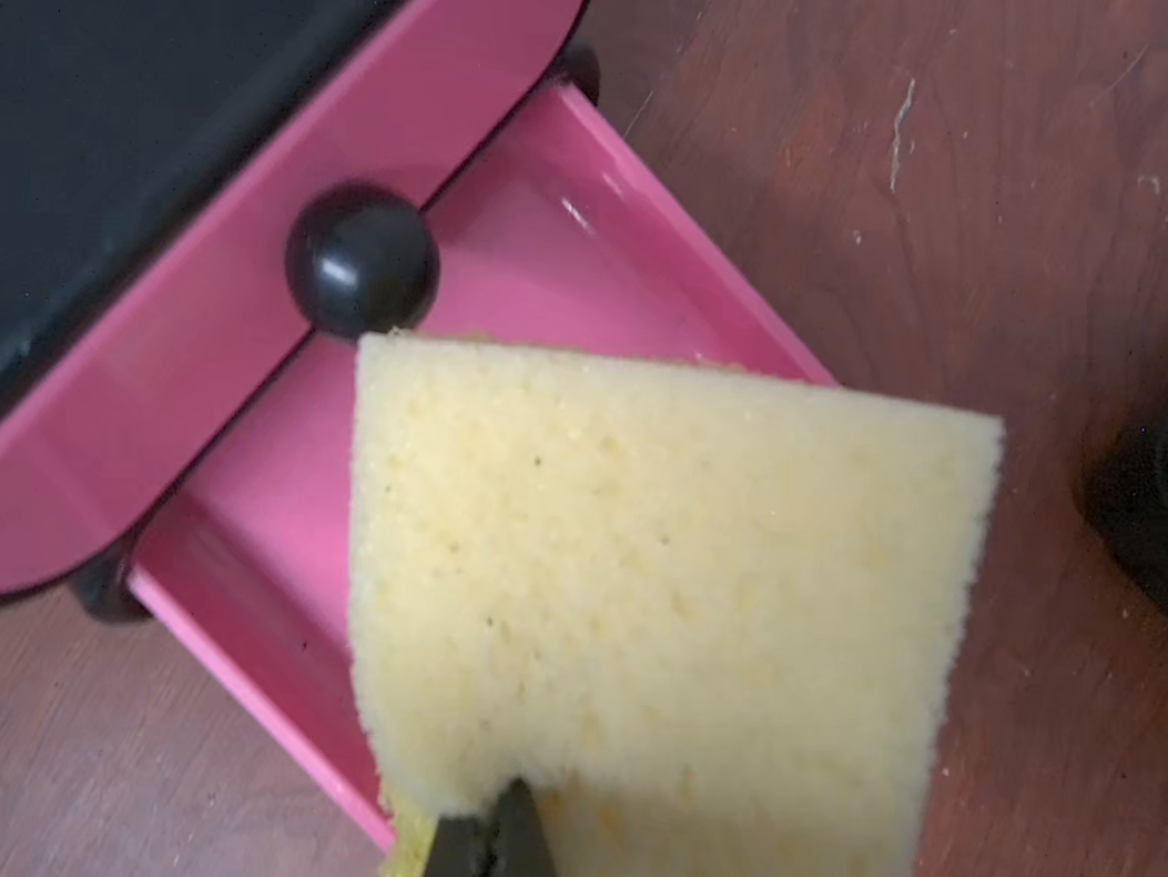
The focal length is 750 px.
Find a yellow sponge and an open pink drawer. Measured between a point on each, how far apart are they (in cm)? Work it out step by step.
Yellow sponge: pixel (651, 560), depth: about 8.4 cm
Open pink drawer: pixel (261, 674), depth: about 19.3 cm
Offset in the image plane: about 9.1 cm
Depth offset = 19.3 - 8.4 = 10.9 cm
Total distance = sqrt(offset in the image plane^2 + depth offset^2) = sqrt(9.1^2 + 10.9^2) = 14.2 cm
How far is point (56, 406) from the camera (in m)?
0.123
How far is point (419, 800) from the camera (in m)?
0.086
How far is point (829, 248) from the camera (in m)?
0.302
